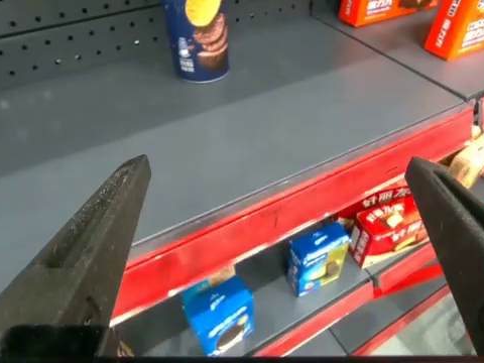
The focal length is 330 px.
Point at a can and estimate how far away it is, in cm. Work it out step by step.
Position in the image: (197, 26)
Edges: (171, 43), (226, 35)
Size in the image = √((226 − 171)² + (43 − 35)²) = 56 px
Real size ≈ 6.2 cm
Depth = focal length × real size / size in the image = 330 × 6.2 / 56 = 36.5 cm
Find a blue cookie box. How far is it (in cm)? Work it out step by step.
Position in the image: (219, 307)
Edges: (194, 331), (252, 301)
Size in the image = √((252 − 194)² + (331 − 301)²) = 65 px
Real size ≈ 9.3 cm
Depth = focal length × real size / size in the image = 330 × 9.3 / 65 = 47.2 cm
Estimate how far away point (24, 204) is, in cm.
26.3
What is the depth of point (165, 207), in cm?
26.0
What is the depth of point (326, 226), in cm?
60.3
